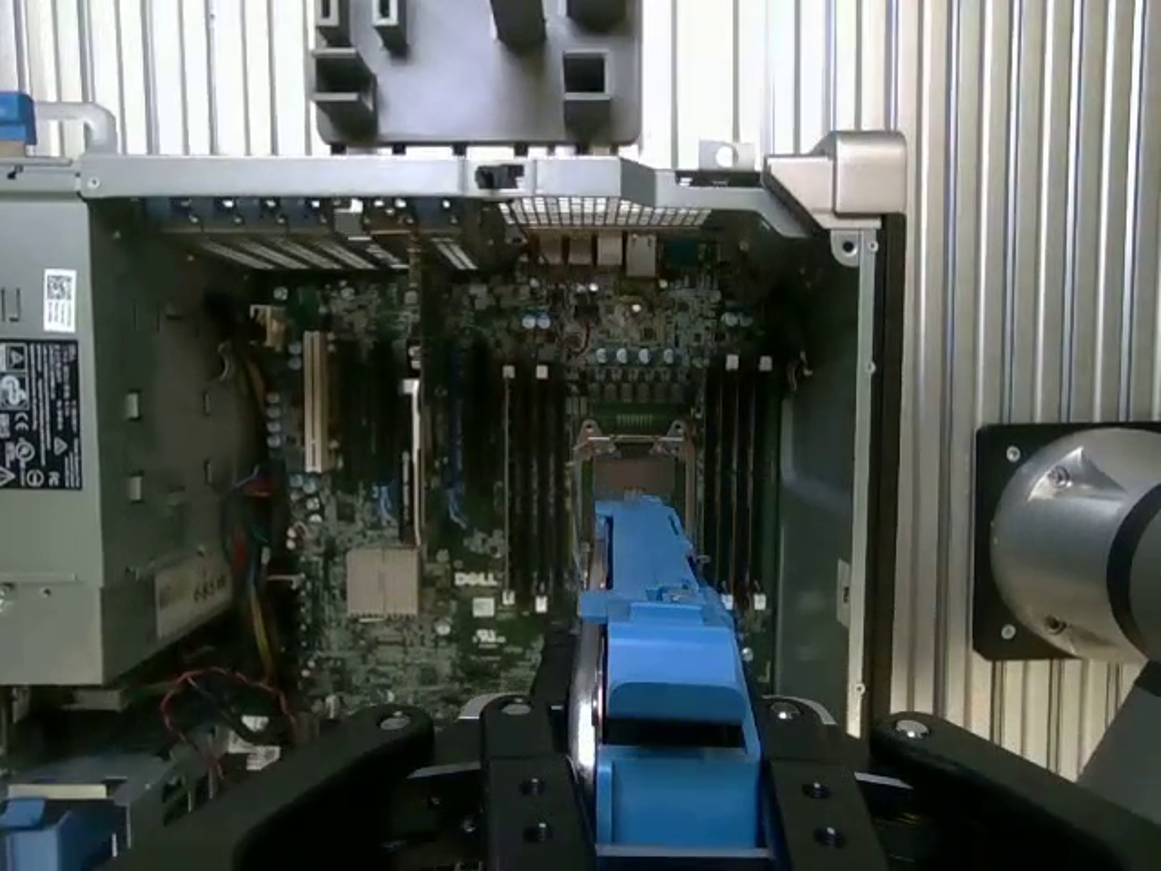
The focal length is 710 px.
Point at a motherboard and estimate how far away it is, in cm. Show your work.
Position in the image: (458, 412)
Edge pixels: (286, 488), (775, 455)
Size in the image = sqrt((775 - 286)^2 + (488 - 455)^2) = 490 px
Physical size: about 30.8 cm
Depth = focal length * physical size / size in the image = 710 * 30.8 / 490 = 44.6 cm
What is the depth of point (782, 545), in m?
0.446
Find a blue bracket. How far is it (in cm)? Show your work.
Position in the image: (682, 790)
Edge pixels: (606, 679), (742, 669)
Size in the image = sqrt((742 - 606)^2 + (679 - 669)^2) = 136 px
Physical size: about 1.9 cm
Depth = focal length * physical size / size in the image = 710 * 1.9 / 136 = 9.9 cm
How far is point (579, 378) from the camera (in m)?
0.443
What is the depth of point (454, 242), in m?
0.356
